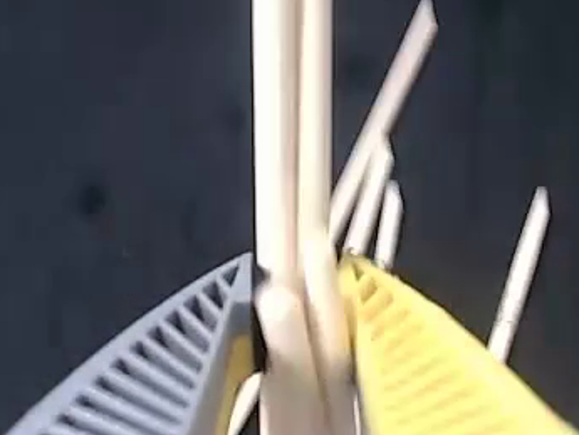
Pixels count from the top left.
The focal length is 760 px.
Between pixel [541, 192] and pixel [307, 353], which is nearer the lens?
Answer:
pixel [307, 353]
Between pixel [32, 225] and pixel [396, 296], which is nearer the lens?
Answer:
pixel [396, 296]
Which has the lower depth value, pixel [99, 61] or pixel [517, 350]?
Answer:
pixel [517, 350]
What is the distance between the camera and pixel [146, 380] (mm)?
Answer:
101
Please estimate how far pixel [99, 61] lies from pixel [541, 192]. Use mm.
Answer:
209
